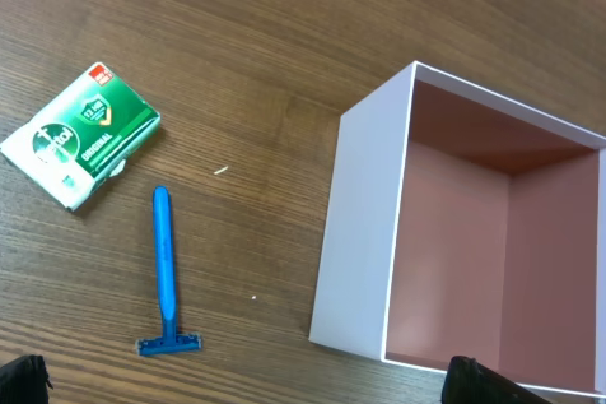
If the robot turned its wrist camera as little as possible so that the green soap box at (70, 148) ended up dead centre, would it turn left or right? left
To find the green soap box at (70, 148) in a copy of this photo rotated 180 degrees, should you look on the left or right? right
